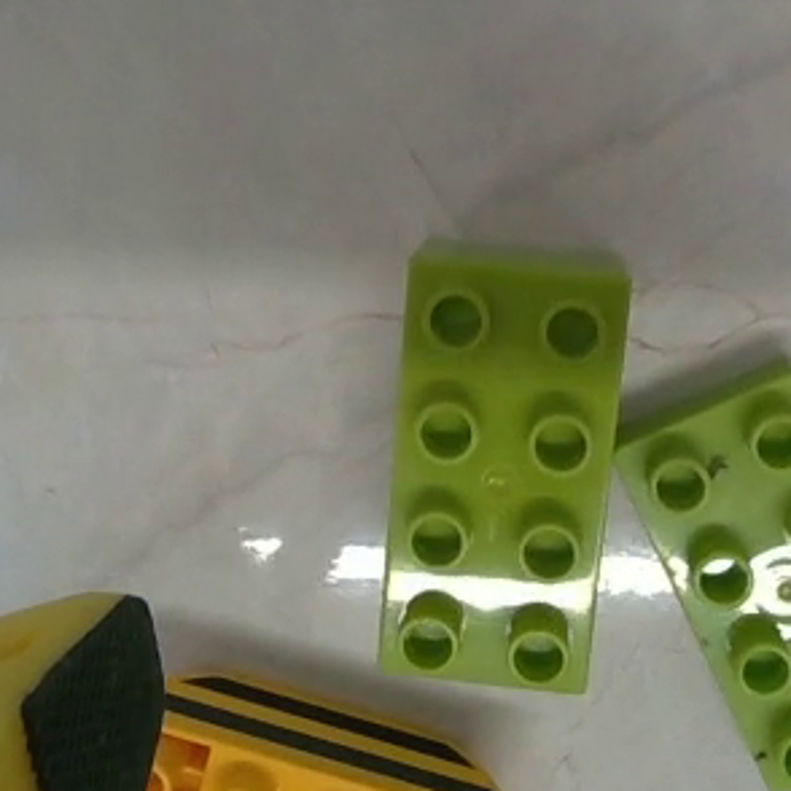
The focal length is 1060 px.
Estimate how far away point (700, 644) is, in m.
0.16
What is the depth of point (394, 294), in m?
0.17
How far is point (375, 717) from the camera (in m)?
0.18
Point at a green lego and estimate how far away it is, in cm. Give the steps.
Location: (515, 337)
Edge pixels: (480, 681), (522, 255)
Size in pixels = √((522 - 480)² + (681 - 255)²) = 428 px
Real size ≈ 6.4 cm
Distance = focal length · real size / size in pixels = 1060 · 6.4 / 428 = 15.9 cm
